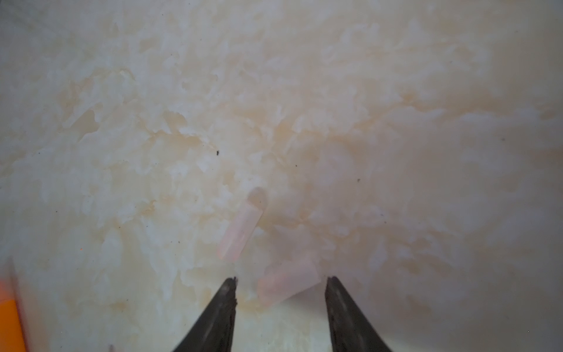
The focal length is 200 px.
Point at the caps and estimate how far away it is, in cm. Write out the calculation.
Pixel: (240, 225)
Edge pixels: (223, 259), (264, 189)
Apparent size = √((264 − 223)² + (259 − 189)²) = 81 px
Real size ≈ 5.3 cm
Distance from the camera = focal length × real size ÷ apparent size = 200 × 5.3 ÷ 81 = 13.1 cm
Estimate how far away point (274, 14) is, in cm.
16.0
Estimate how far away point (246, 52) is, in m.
0.162
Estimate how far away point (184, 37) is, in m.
0.184
